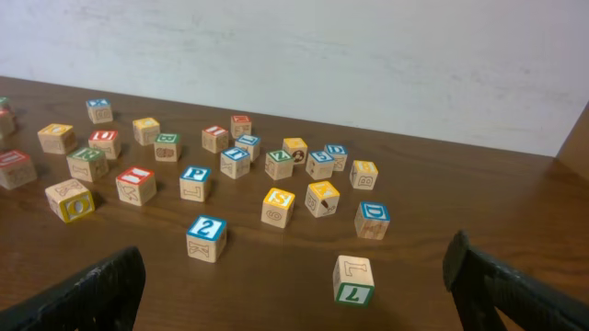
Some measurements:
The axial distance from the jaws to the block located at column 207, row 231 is 15.9 centimeters.
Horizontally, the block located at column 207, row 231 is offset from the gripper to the left.
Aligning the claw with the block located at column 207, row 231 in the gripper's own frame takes 8.1 centimeters left and 10.4 centimeters down.
